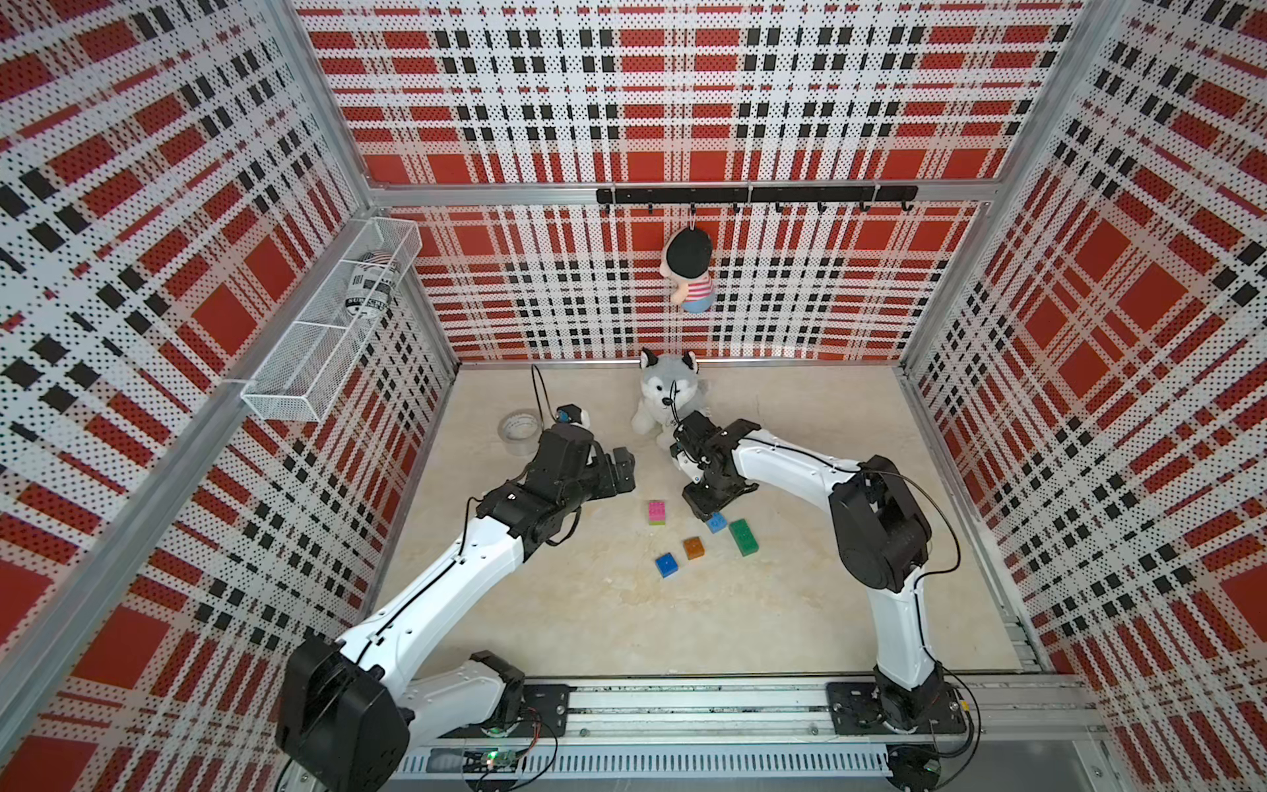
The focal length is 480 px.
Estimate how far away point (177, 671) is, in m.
0.569
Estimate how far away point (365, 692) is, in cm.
38.8
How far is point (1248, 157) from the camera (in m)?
0.552
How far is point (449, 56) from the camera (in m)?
0.757
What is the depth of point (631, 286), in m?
1.117
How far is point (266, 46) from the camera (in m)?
0.705
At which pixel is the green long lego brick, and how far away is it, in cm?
(742, 534), 93.0 cm
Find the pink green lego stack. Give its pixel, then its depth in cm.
(658, 513), 94.1 cm
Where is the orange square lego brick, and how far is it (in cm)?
(693, 547), 91.2 cm
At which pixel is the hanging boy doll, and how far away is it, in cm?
(687, 259), 94.9 cm
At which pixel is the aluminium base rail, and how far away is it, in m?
(811, 712), 0.761 m
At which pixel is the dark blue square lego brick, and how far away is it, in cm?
(666, 564), 88.6 cm
